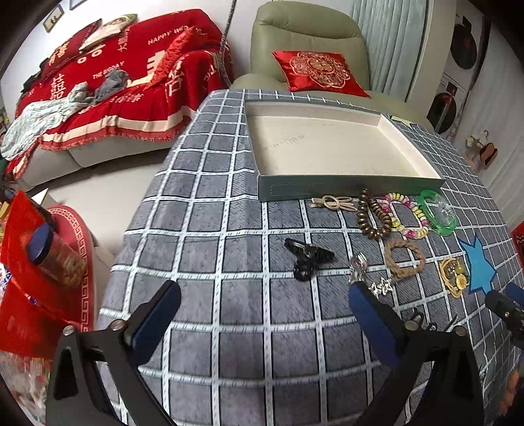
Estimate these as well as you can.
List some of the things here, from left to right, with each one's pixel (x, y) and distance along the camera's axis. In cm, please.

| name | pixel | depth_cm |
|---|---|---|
| red cushion | [303, 70] | 73.7 |
| shallow open box | [305, 150] | 26.1 |
| black hair clip | [308, 256] | 15.4 |
| beige hair clip | [332, 203] | 20.6 |
| silver star hair clip | [358, 266] | 16.3 |
| brown bead bracelet | [366, 202] | 19.1 |
| braided tan hair tie | [401, 273] | 15.6 |
| colorful bead bracelet | [421, 233] | 18.3 |

